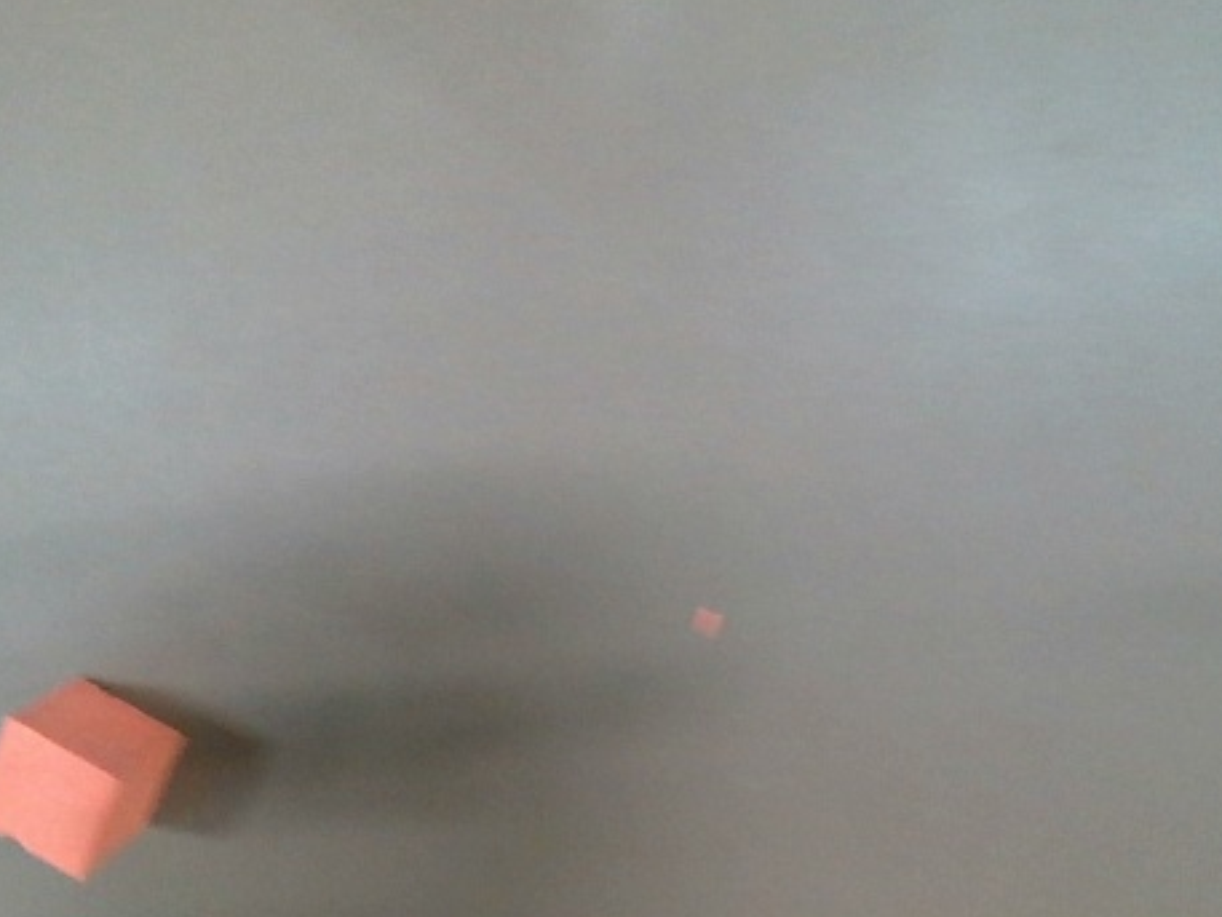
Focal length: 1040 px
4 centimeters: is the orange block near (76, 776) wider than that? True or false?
true
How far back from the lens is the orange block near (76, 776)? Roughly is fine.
roughly 19 inches
